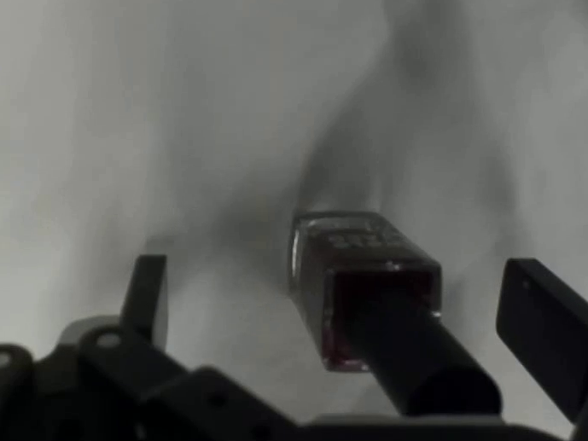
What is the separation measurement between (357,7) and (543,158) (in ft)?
0.232

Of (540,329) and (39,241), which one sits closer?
(540,329)

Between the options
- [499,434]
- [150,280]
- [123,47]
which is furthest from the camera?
[123,47]

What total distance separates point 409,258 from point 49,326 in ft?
0.343

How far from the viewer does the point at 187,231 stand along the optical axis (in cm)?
17.8

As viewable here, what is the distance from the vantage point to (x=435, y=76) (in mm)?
178

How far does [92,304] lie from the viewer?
0.179 meters

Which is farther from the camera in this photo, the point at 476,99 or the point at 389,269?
the point at 476,99

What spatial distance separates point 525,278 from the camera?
15.6cm

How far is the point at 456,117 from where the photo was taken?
18.3 cm

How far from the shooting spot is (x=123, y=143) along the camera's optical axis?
0.168 metres

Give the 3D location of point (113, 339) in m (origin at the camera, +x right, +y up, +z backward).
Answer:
(-0.033, -0.022, -0.113)

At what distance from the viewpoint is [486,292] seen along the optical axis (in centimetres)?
20.0

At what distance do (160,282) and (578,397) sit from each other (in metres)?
0.090

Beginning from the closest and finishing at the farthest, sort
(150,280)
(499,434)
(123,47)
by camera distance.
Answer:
(499,434) < (150,280) < (123,47)

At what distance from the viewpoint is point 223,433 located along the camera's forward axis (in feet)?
0.278

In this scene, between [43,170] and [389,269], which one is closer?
[389,269]

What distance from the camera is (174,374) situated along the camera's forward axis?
10.2 centimetres

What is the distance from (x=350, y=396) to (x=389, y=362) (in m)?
0.080

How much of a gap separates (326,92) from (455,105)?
0.122ft

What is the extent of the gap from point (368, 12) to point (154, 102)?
0.063 meters

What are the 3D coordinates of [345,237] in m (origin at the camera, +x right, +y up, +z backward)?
(0.013, -0.004, -0.163)

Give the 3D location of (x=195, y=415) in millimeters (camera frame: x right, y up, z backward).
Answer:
(-14, -27, -87)
